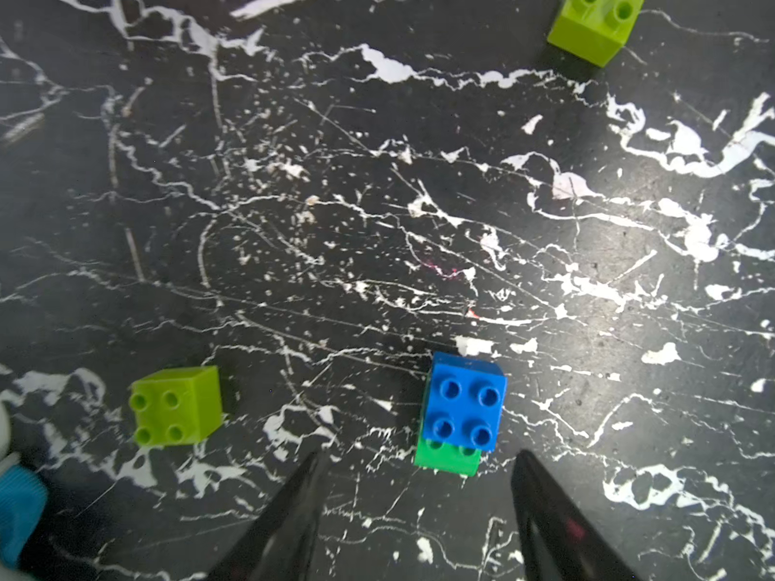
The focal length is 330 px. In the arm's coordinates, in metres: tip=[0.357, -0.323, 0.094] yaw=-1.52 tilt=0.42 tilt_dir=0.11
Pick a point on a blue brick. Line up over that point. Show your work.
Blue brick: pixel (465, 401)
Going straight down, the gripper lands at: (426, 407)
Error right in the picture ≈ 0.017 m
Error up in the picture ≈ 0.003 m
Picture right, in the arm's axes = (cos(yaw), sin(yaw)) = (cos(-1.52), sin(-1.52)) = (0.051, -0.999)
Picture up, in the arm's axes = (-sin(yaw), cos(yaw)) = (0.999, 0.051)
Move = error right × picture right + error up × picture up = 0.017 × (0.051, -0.999) + 0.003 × (0.999, 0.051) = (0.004, -0.017) m
Goal = tip + move = (0.357, -0.323) + (0.004, -0.017) = (0.361, -0.340) m
Distance to move = √(0.004² + (-0.017)²) = 0.017 m
Lined up before the move (within 0.02 m)? 0.017 < 0.02, so yes
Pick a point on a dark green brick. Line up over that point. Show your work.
Dark green brick: pixel (447, 456)
Going straight down, the gripper lands at: (426, 407)
Error right in the picture ≈ 0.011 m
Error up in the picture ≈ -0.030 m
Picture right, in the arm's axes = (cos(yaw), sin(yaw)) = (cos(-1.52), sin(-1.52)) = (0.051, -0.999)
Picture up, in the arm's axes = (-sin(yaw), cos(yaw)) = (0.999, 0.051)
Move = error right × picture right + error up × picture up = 0.011 × (0.051, -0.999) + (-0.030) × (0.999, 0.051) = (-0.029, -0.013) m
Goal = tip + move = (0.357, -0.323) + (-0.029, -0.013) = (0.328, -0.336) m
Distance to move = √((-0.029)² + (-0.013)²) = 0.032 m
Lined up before the move (within 0.02 m)? 0.032 ≥ 0.02, so no
